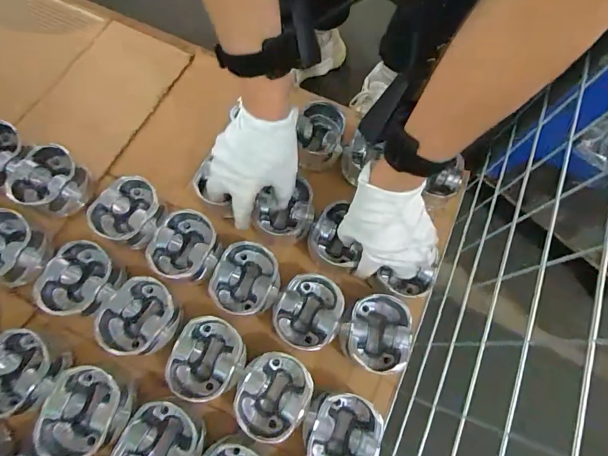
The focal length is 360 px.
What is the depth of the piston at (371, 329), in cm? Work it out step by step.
Edge pixels: (377, 293), (377, 374)
True span ≈ 9.6 cm
Span in the image = 374 − 293 = 81 px
Depth = focal length × true span / span in the image = 360 × 9.6 / 81 = 42.7 cm
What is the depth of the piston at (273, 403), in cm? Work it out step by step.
Edge pixels: (273, 351), (273, 444)
True span ≈ 10.3 cm
Span in the image = 444 − 351 = 93 px
Depth = focal length × true span / span in the image = 360 × 10.3 / 93 = 39.9 cm
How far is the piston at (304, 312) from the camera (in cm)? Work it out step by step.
Edge pixels: (308, 273), (308, 351)
True span ≈ 9.3 cm
Span in the image = 351 − 273 = 78 px
Depth = focal length × true span / span in the image = 360 × 9.3 / 78 = 42.9 cm
